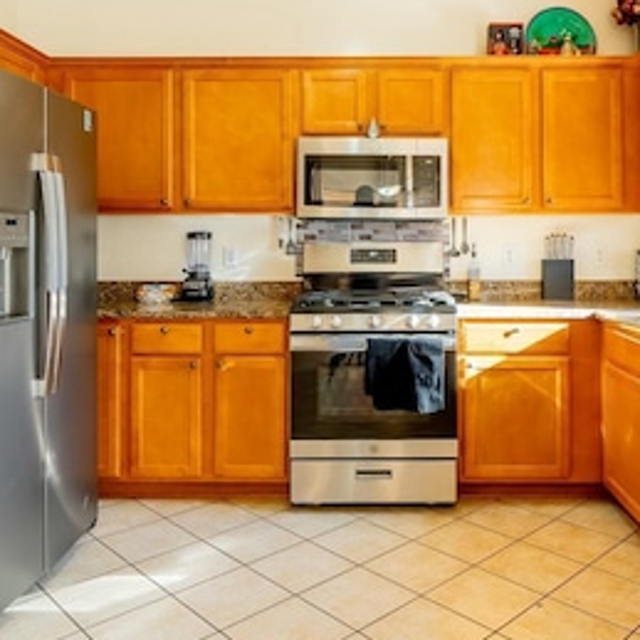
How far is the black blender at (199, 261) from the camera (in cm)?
346.9
